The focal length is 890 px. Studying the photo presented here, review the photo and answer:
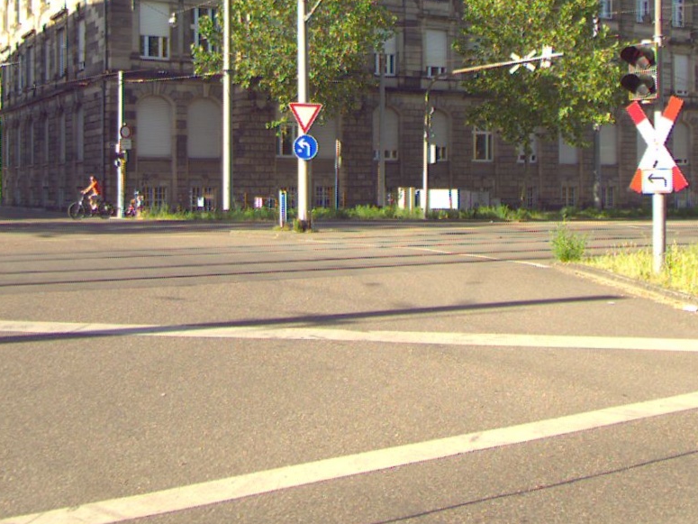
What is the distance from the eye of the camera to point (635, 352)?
7818mm

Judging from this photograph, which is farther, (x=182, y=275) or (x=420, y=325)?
(x=182, y=275)

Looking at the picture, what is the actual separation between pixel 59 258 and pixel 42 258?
1.03 feet

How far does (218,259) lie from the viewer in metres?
13.5

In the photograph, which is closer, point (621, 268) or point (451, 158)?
point (621, 268)

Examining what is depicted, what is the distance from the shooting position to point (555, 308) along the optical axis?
32.5ft

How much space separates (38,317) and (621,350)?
513 cm

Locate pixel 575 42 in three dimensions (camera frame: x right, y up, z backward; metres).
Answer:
(10.69, 10.11, -43.48)

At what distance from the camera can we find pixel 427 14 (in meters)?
50.7

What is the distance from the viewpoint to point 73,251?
1461 centimetres

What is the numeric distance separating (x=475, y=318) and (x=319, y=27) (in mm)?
30797

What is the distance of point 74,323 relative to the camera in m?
8.05

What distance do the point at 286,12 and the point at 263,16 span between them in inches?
65.6

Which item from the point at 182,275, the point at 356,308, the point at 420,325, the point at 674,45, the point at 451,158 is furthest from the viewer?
the point at 674,45

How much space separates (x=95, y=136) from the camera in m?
41.7

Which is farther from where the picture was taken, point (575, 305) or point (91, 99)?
point (91, 99)

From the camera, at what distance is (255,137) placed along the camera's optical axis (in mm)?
43715

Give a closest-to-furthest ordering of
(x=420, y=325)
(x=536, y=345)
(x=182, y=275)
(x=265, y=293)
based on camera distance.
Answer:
(x=536, y=345), (x=420, y=325), (x=265, y=293), (x=182, y=275)

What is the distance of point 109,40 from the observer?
40.2 m

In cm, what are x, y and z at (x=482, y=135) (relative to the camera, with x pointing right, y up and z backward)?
(779, 726, -5396)

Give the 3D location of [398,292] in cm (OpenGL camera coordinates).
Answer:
(54, -33, -1053)

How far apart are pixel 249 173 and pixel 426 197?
892 centimetres

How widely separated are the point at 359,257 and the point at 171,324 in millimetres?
6346
